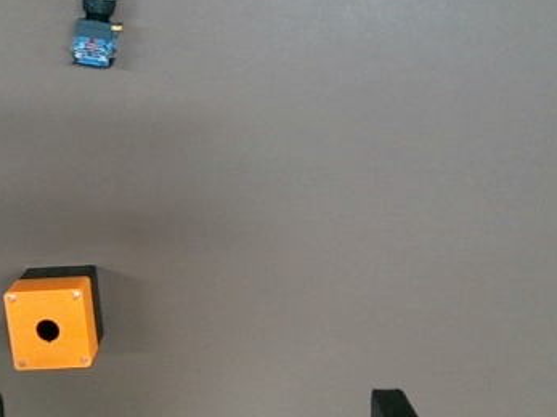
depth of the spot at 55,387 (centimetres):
65
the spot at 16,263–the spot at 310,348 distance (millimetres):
311
